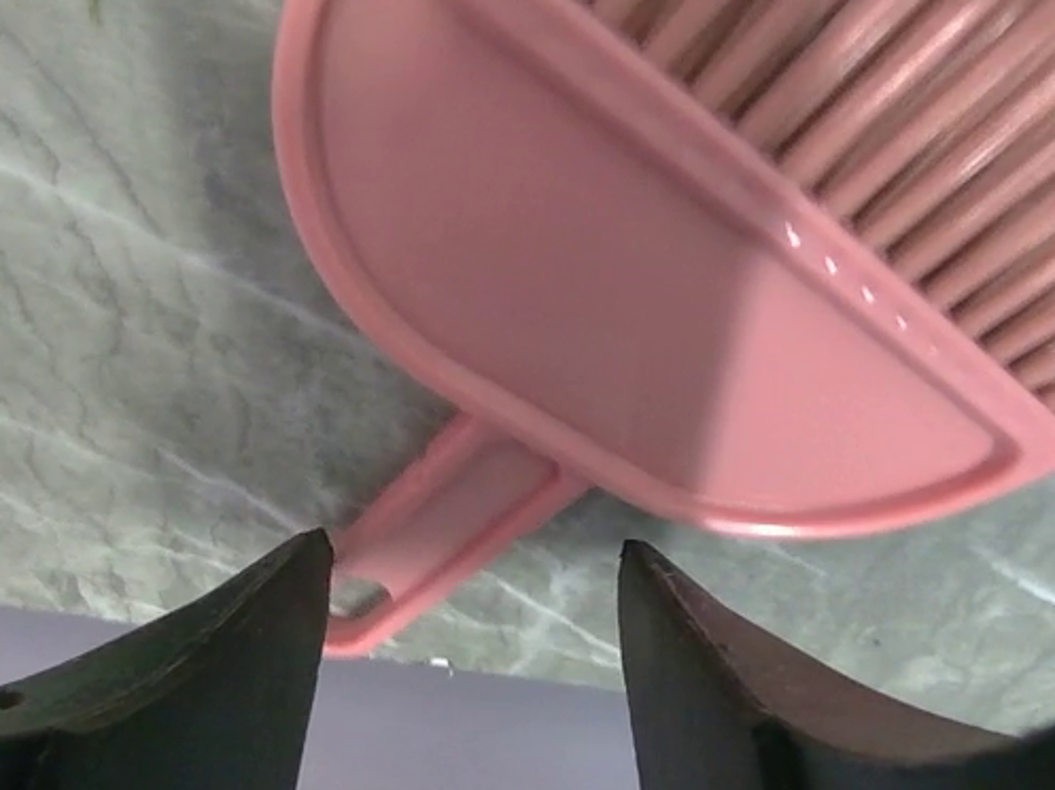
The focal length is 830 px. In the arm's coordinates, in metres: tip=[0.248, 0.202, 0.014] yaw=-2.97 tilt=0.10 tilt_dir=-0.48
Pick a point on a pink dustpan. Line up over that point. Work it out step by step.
Pink dustpan: pixel (646, 321)
Going straight down, the gripper lands at: (476, 552)
Offset right in the image ~ 0.024 m
Offset up in the image ~ 0.051 m
Image right, in the arm's axes = (cos(yaw), sin(yaw)) = (cos(-2.97), sin(-2.97)) = (-0.985, -0.171)
Image up, in the arm's axes = (-sin(yaw), cos(yaw)) = (0.171, -0.985)
Move = offset right * image right + offset up * image up = 0.024 * (-0.985, -0.171) + 0.051 * (0.171, -0.985) = (-0.015, -0.054) m
Goal = tip + move = (0.248, 0.202) + (-0.015, -0.054) = (0.233, 0.148) m
Length of the move = sqrt((-0.015)**2 + (-0.054)**2) = 0.056 m
Lined up before moving (within 0.02 m)? 0.056 >= 0.02, so no
